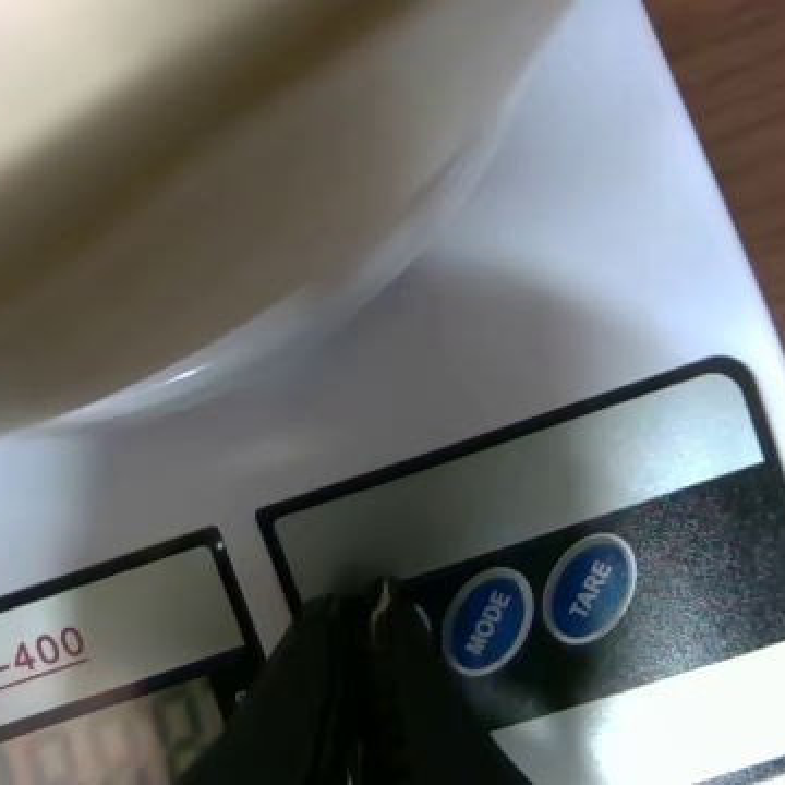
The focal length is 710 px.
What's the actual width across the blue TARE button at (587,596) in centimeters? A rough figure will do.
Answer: approximately 1 cm
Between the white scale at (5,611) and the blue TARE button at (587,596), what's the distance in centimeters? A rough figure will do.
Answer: approximately 8 cm
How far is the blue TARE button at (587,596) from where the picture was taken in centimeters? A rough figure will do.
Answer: approximately 9 cm
